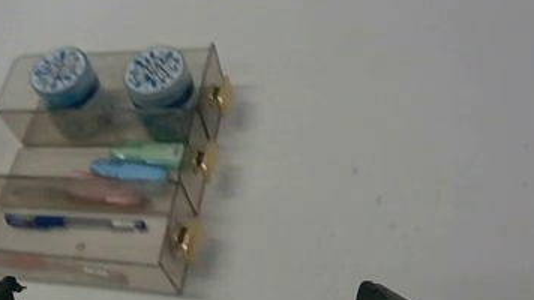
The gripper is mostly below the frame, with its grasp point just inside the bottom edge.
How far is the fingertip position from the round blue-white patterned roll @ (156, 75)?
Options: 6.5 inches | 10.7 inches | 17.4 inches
17.4 inches

